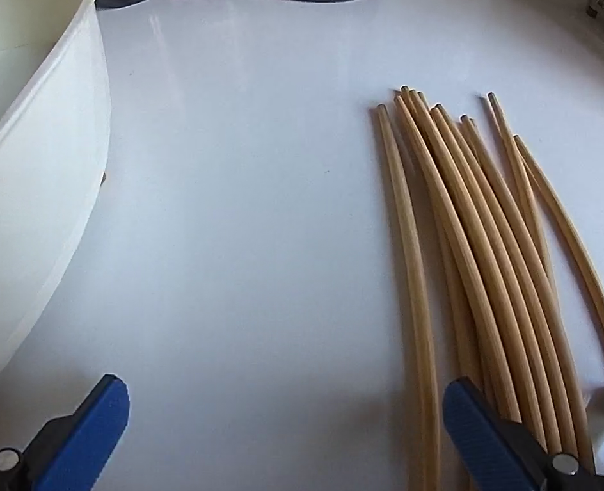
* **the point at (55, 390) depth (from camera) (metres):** 0.12
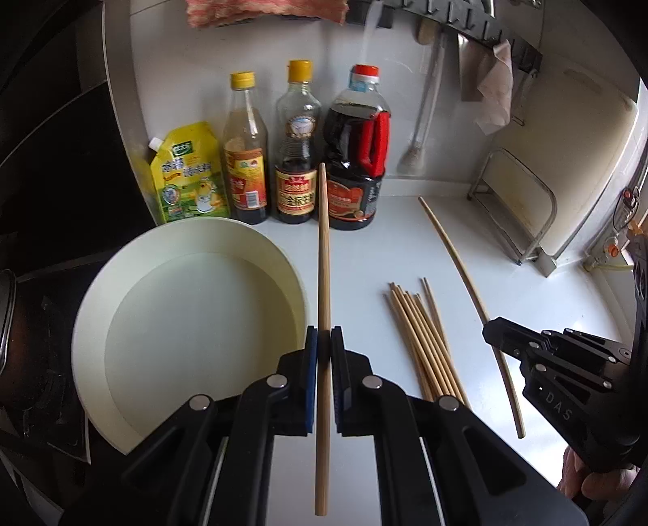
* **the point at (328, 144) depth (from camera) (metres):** 0.32
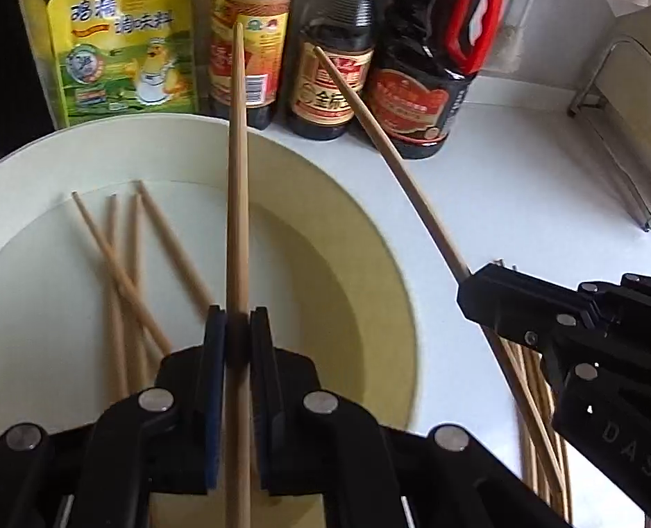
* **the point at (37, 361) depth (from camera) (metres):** 0.21
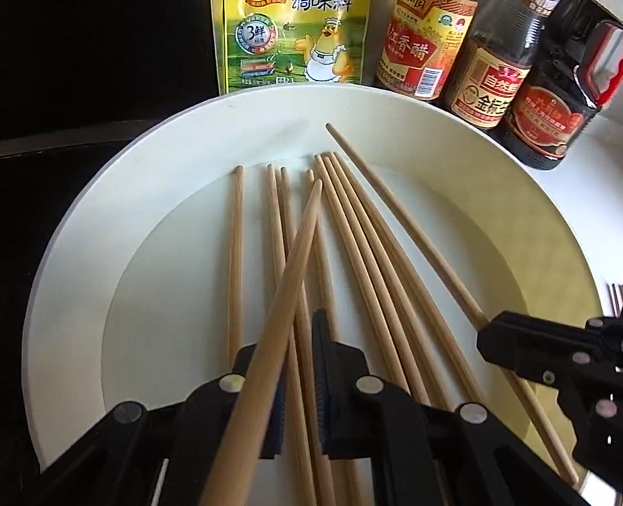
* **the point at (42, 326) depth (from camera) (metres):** 0.11
